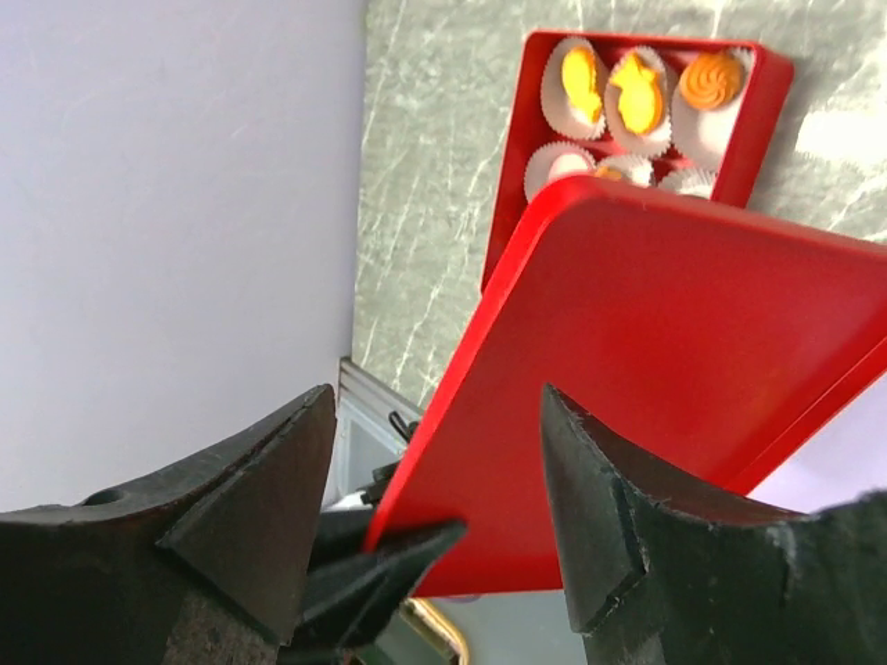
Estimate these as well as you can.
Scanning the camera image from right to left, does the red lid at pixel <713, 329> show up earlier than the gripper?
Yes.
Does the left half of the photo contain more or less of the red lid at pixel <713, 329> than the right half?
Less.
